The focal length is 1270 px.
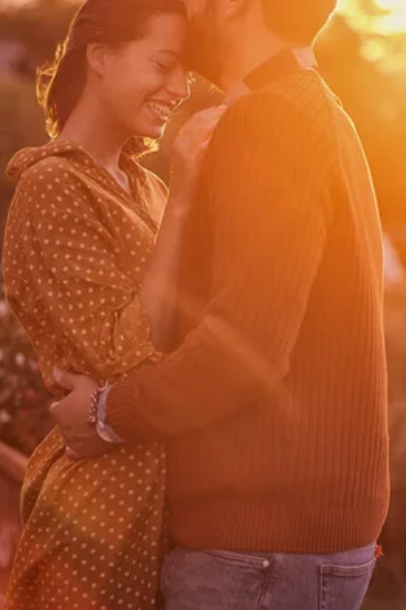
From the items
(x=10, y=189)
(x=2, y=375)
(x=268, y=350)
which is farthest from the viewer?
(x=10, y=189)

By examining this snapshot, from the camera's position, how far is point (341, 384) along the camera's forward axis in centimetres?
238

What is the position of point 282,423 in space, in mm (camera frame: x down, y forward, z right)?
(220, 2356, 148)

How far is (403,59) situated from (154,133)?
1077 centimetres

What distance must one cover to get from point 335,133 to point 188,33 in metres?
0.57

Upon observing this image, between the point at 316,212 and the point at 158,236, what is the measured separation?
1.27ft

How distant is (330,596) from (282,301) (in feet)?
1.98

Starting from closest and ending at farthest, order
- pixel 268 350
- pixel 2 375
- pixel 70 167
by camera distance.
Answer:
pixel 268 350, pixel 70 167, pixel 2 375

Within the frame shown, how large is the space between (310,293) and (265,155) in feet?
0.93

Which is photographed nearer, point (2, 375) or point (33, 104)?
point (2, 375)

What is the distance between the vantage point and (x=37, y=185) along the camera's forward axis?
2.58m

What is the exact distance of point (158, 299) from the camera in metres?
2.46

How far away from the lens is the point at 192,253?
248 cm

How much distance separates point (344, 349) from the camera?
2377mm

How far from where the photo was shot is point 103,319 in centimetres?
247

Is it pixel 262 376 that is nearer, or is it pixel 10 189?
pixel 262 376

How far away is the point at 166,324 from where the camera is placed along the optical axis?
249 cm

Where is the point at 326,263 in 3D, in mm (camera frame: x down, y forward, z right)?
(-76, 2347, 229)

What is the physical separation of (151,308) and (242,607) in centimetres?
59

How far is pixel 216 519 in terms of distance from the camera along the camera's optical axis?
2.39 metres

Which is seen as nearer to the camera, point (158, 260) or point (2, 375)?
point (158, 260)

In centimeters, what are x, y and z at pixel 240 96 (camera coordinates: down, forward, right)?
(-39, 235, 7)

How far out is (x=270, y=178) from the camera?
7.29ft
